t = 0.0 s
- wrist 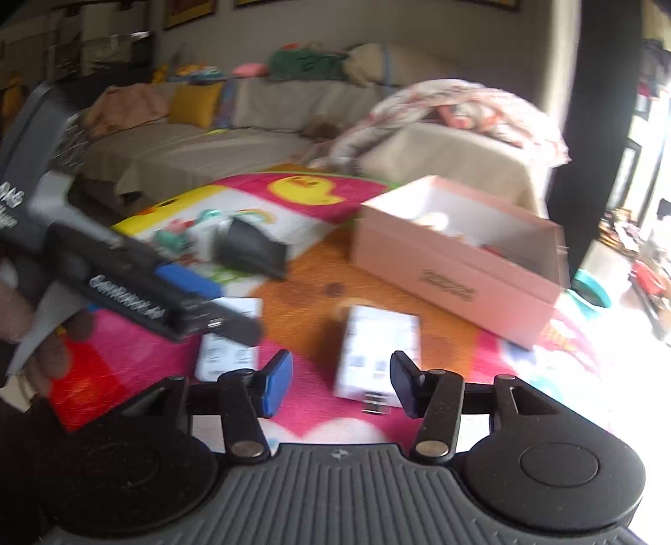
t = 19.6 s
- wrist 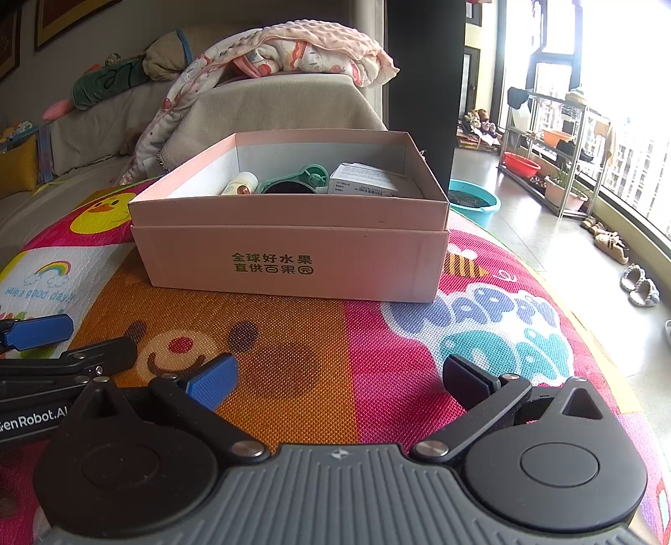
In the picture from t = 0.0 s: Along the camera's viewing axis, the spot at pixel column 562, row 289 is 20.5cm out.
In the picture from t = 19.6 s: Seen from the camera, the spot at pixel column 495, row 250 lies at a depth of 25.4cm.
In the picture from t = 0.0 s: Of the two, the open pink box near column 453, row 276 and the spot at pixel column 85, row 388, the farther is the open pink box near column 453, row 276.
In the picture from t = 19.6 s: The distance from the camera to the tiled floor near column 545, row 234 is 143.4cm.
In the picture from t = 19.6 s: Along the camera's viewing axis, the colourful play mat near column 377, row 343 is 16.5cm out.
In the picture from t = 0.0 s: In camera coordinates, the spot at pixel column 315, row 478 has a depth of 4.8cm.
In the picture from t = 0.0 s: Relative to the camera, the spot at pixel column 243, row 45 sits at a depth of 137.8cm.
